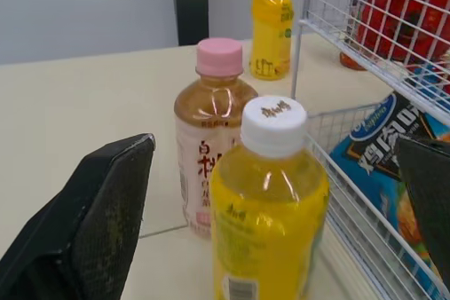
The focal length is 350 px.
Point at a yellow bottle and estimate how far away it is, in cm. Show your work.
Position in the image: (265, 227)
Opposite edges: (210, 209), (326, 209)
Apparent size = 326 − 210 = 116 px
Physical size ≈ 5.7 cm
Distance from the camera = focal length × physical size ÷ apparent size = 350 × 5.7 ÷ 116 = 17.2 cm
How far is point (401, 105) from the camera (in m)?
0.275
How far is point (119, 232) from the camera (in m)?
0.073
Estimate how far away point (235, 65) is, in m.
0.221
